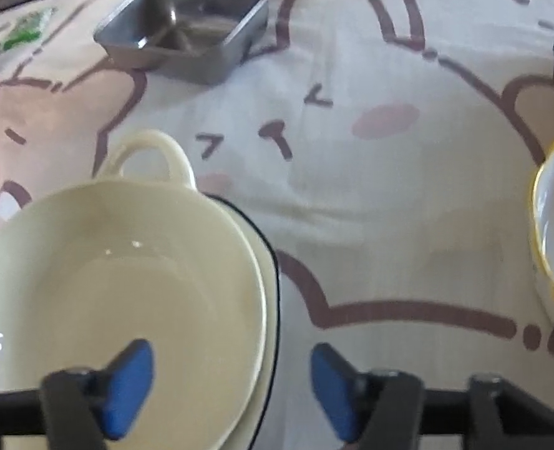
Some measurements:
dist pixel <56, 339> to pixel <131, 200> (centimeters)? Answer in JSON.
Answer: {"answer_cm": 9.2}
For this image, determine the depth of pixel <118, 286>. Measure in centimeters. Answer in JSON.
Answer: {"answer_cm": 24.4}
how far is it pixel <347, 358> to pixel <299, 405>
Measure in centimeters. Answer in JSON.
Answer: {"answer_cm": 3.5}
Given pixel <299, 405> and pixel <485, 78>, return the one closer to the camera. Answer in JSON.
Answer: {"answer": "pixel <299, 405>"}
